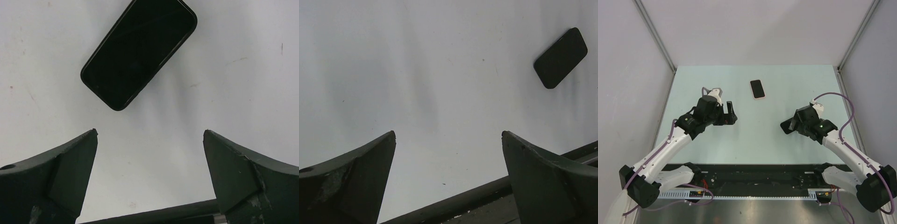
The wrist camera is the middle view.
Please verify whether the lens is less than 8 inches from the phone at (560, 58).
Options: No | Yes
No
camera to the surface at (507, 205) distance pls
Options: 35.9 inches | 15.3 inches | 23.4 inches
15.3 inches
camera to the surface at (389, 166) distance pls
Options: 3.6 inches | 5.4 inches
5.4 inches
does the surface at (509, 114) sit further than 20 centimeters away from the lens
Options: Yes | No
Yes
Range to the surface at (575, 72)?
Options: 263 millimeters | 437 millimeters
437 millimeters
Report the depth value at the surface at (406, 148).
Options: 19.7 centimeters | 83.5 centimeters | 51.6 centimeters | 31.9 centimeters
31.9 centimeters
